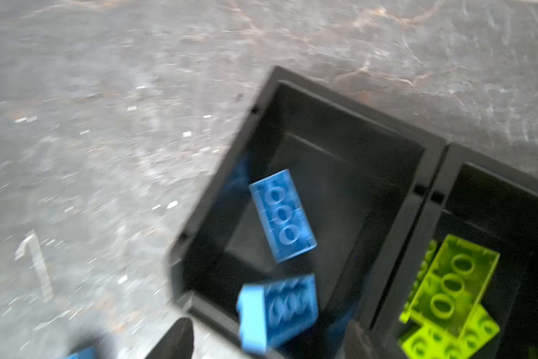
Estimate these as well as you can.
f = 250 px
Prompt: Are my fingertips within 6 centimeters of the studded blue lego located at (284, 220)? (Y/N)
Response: N

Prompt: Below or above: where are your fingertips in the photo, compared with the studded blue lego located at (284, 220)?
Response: Below

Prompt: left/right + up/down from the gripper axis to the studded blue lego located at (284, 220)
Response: 1.3 centimeters right, 2.7 centimeters down

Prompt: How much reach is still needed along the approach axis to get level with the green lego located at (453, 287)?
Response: 6.6 centimeters

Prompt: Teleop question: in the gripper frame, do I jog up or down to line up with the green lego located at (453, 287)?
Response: Down

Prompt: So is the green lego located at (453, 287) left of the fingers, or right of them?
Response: Right

